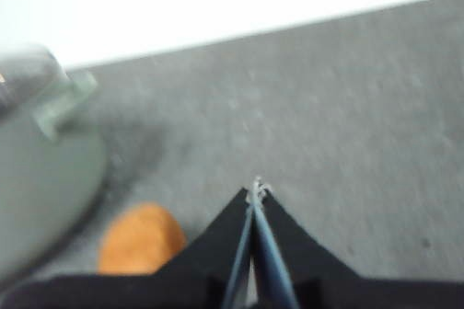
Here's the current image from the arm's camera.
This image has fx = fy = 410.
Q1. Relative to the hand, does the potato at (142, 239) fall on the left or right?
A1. Left, judging by the image.

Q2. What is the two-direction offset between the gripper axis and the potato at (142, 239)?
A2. Move the gripper 8.1 cm left and 11.3 cm down.

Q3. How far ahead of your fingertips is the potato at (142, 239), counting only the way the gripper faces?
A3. Something like 13.5 cm.

